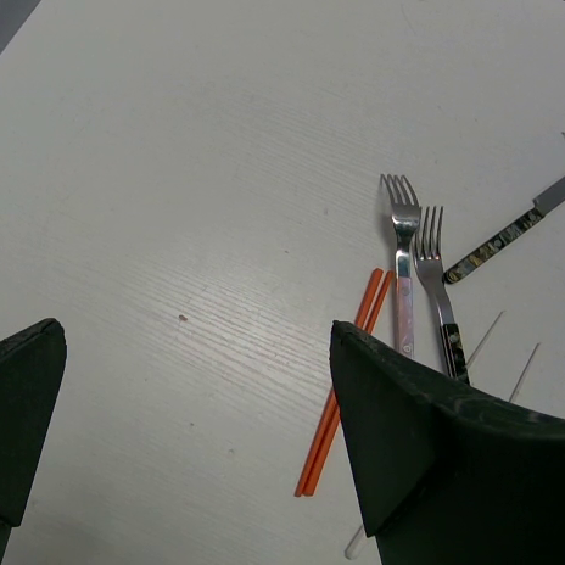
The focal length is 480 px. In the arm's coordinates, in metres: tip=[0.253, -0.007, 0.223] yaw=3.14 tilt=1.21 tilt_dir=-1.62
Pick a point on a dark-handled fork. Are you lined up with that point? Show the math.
Dark-handled fork: pixel (429, 236)
Where the gripper would land, going straight down: (168, 393)
Gap right in the picture ≈ 0.216 m
Gap up in the picture ≈ 0.132 m
Picture right, in the arm's axes = (cos(yaw), sin(yaw)) = (cos(3.14), sin(3.14)) = (-1.000, 0.002)
Picture up, in the arm's axes = (-sin(yaw), cos(yaw)) = (-0.002, -1.000)
Move = gap right · picture right + gap up · picture up = 0.216 · (-1.000, 0.002) + 0.132 · (-0.002, -1.000) = (-0.216, -0.132) m
Goal = tip + move = (0.253, -0.007) + (-0.216, -0.132) = (0.037, -0.139) m
Distance to move = √((-0.216)² + (-0.132)²) = 0.253 m
Lined up (within 0.02 m)? 0.253 ≥ 0.02, so no
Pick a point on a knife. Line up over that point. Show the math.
Knife: pixel (558, 193)
Where the gripper would land, going straight down: (168, 393)
Gap right in the picture ≈ 0.347 m
Gap up in the picture ≈ 0.181 m
Picture right, in the arm's axes = (cos(yaw), sin(yaw)) = (cos(3.14), sin(3.14)) = (-1.000, 0.002)
Picture up, in the arm's axes = (-sin(yaw), cos(yaw)) = (-0.002, -1.000)
Move = gap right · picture right + gap up · picture up = 0.347 · (-1.000, 0.002) + 0.181 · (-0.002, -1.000) = (-0.347, -0.180) m
Goal = tip + move = (0.253, -0.007) + (-0.347, -0.180) = (-0.094, -0.187) m
Distance to move = √((-0.347)² + (-0.180)²) = 0.391 m
Lined up already (within 0.02 m)? 0.391 ≥ 0.02, so no
